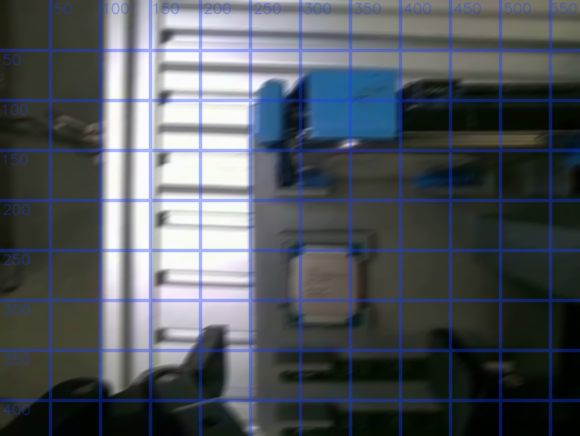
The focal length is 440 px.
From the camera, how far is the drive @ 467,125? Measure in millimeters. 129 millimetres.
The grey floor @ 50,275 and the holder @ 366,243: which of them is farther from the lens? The grey floor.
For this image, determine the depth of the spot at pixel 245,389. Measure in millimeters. 296 millimetres.
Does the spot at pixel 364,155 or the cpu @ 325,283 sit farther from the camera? The cpu @ 325,283.
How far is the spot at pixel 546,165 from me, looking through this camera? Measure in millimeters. 261 millimetres.
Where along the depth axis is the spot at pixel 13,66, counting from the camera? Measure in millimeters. 1067 millimetres.
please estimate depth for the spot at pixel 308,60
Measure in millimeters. 283 millimetres.
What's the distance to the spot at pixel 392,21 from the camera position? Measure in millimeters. 280 millimetres.
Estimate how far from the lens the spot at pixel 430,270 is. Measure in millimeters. 281 millimetres.
